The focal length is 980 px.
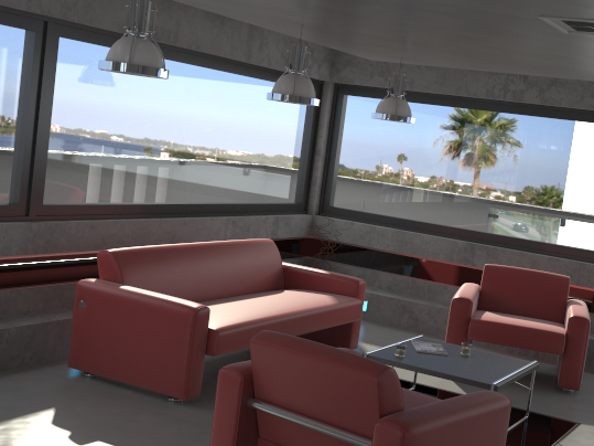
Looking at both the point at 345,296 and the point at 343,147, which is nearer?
the point at 345,296

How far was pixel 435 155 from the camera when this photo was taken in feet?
34.3

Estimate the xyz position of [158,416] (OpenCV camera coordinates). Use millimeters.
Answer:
(-871, 1217, 6185)

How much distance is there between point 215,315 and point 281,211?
369 cm

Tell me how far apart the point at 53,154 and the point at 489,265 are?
4061 mm

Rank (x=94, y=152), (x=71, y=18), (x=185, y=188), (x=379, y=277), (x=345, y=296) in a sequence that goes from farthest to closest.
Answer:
(x=379, y=277)
(x=185, y=188)
(x=345, y=296)
(x=94, y=152)
(x=71, y=18)

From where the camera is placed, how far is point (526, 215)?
9.97 metres

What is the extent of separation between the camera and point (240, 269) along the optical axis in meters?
8.22

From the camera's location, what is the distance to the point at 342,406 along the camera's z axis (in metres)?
4.57

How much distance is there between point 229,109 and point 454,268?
9.39 ft

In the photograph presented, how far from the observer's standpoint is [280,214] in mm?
10521

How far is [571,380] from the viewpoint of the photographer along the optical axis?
26.4 feet

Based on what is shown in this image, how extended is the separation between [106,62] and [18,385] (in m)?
2.35

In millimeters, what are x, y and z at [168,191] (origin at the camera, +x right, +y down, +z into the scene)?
(-1155, -281, 8874)

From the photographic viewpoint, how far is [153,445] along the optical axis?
5644mm

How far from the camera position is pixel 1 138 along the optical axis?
7098mm

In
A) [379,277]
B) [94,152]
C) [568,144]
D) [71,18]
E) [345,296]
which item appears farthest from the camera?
[379,277]

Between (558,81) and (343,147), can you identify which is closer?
(558,81)

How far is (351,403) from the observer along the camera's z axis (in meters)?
4.53

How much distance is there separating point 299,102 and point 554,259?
3.91 meters

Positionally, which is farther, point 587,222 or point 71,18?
point 587,222

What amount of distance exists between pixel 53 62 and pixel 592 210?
5.38 m

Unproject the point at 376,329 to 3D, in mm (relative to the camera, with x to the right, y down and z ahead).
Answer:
(805, 1078, 9862)
